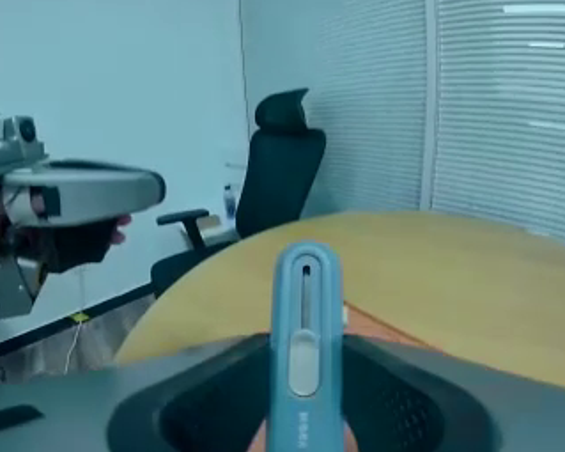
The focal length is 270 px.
Under 250 millimeters from the camera, the knife?
Yes.
